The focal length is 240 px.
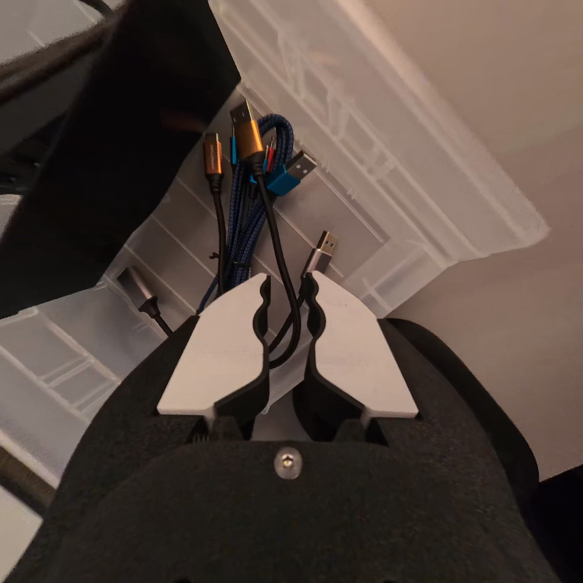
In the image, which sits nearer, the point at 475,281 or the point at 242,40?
the point at 242,40

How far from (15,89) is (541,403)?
1.043 feet

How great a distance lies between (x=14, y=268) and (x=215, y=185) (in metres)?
0.111

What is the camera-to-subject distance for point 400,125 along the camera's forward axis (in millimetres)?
68

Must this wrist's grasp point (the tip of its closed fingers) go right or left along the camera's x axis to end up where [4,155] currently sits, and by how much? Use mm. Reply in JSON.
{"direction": "left", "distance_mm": 159}

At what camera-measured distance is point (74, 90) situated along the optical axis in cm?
11.8

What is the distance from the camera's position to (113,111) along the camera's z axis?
10.1cm

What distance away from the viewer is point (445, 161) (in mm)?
64

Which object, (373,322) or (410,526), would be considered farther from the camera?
(373,322)

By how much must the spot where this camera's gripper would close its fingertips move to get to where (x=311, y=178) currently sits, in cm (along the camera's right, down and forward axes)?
(1.4, -6.4, 1.3)

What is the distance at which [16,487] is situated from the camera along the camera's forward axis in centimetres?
159.7

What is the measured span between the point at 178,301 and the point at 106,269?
6.4cm

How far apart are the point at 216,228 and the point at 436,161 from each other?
0.142 m

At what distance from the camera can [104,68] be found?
0.286 ft

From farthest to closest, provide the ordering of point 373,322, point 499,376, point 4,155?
point 499,376, point 4,155, point 373,322

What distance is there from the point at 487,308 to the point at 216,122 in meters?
0.214

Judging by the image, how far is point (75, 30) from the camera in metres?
0.155

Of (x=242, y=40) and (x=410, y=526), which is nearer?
(x=410, y=526)

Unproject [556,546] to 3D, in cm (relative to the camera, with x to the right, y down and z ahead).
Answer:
(22.0, 21.2, 20.3)

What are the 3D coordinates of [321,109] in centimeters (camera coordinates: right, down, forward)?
(1.2, -7.3, 9.8)

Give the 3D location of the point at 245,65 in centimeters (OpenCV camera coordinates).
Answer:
(-2.4, -11.8, 12.8)

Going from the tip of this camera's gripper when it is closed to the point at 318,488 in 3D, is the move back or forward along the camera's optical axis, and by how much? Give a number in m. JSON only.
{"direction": "back", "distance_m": 0.098}

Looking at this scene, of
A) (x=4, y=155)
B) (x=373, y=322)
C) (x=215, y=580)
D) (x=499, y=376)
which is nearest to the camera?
(x=215, y=580)

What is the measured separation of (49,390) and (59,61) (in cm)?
15.4

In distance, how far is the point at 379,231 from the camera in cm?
15.9

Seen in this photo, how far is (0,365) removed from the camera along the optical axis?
129 millimetres

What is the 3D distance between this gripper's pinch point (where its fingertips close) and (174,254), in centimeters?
9.8
